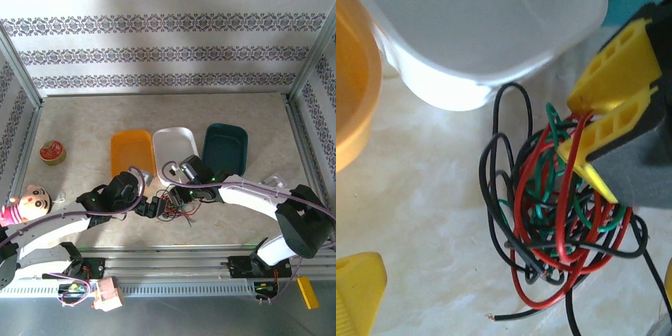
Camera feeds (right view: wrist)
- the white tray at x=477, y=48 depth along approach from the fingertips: 6.8 inches
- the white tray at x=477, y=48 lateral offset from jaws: left by 1.5 inches
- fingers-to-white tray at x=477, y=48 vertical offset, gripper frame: up by 2.3 inches
